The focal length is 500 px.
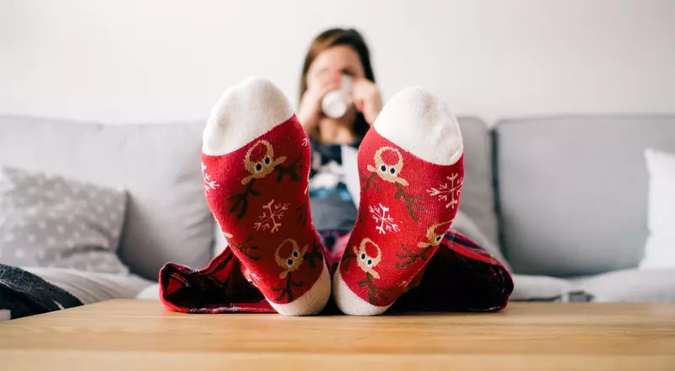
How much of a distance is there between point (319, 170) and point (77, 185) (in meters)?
0.50

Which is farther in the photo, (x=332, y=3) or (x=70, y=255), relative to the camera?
(x=332, y=3)

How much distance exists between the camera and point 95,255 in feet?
3.26

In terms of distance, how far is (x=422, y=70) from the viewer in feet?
4.82

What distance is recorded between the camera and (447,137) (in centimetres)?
48

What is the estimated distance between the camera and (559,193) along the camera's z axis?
3.97 ft

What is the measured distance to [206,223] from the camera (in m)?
1.18

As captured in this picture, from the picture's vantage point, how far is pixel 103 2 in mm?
1497

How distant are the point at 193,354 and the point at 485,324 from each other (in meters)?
0.27

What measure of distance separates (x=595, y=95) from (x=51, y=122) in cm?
148

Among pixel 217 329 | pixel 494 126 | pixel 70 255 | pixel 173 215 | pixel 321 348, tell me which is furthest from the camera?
pixel 494 126

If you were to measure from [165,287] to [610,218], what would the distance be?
102 cm

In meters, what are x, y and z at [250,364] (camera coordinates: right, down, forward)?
(-0.05, 0.11, 0.31)

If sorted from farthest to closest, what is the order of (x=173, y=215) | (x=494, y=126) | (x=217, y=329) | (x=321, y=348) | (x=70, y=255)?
1. (x=494, y=126)
2. (x=173, y=215)
3. (x=70, y=255)
4. (x=217, y=329)
5. (x=321, y=348)

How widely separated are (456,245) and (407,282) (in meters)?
0.12

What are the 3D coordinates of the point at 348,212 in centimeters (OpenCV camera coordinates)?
(2, 5, 96)

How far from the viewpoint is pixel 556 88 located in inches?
58.4

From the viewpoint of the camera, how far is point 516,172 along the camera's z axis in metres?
1.25

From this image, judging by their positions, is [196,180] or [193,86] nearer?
[196,180]

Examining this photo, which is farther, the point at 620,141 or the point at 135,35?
the point at 135,35

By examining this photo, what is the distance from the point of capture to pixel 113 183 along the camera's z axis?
1156mm

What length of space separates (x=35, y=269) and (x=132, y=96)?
818 mm

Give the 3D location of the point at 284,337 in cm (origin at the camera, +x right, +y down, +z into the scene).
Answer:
(-4, 12, 39)
